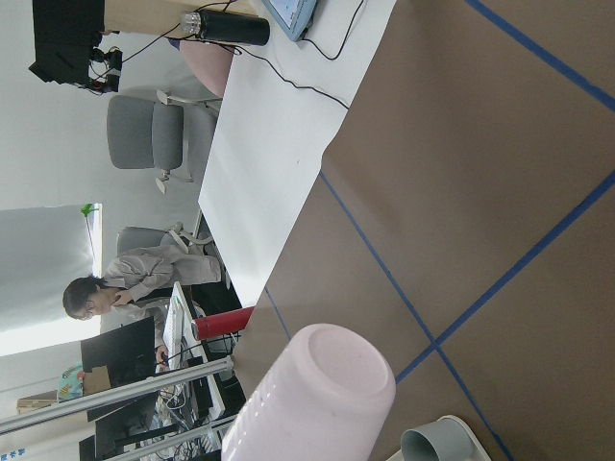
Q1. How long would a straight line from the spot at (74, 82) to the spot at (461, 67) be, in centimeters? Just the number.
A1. 101.4

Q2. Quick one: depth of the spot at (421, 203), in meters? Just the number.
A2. 0.680

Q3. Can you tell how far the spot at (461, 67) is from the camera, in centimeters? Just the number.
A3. 59.3

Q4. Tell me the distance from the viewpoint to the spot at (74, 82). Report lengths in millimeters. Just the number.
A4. 1165

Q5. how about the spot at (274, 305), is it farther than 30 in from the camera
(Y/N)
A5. Y.

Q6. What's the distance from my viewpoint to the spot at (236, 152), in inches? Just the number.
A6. 57.7

